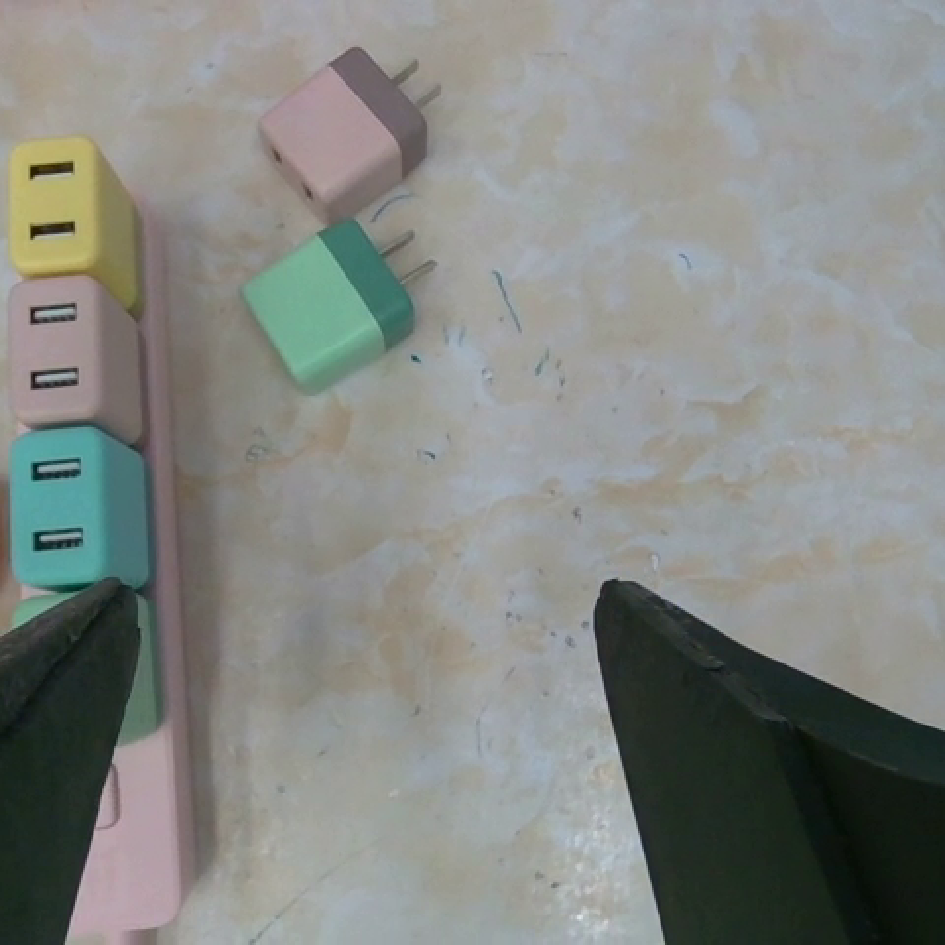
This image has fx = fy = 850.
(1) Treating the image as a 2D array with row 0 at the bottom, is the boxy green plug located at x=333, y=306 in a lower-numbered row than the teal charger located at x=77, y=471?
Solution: no
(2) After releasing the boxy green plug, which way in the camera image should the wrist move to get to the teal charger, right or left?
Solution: left
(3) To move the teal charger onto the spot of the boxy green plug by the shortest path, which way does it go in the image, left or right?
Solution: right
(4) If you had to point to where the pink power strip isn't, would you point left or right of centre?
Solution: right
